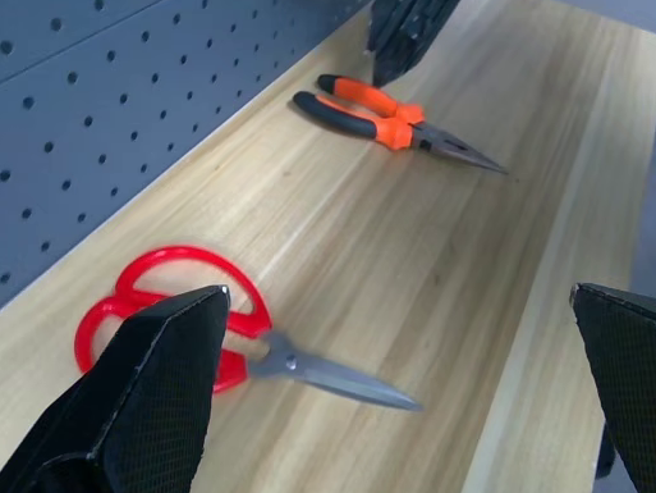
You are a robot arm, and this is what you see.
**Say how far the surface at (18, 292) is from the surface at (349, 164). (Unit: cm)**
20.6

**Which one is deeper in the image, the surface at (349, 164) or the surface at (425, 363)?**
surface at (349, 164)

**Estimate the camera's range to the surface at (420, 167). (Unit: cm)**
34.6

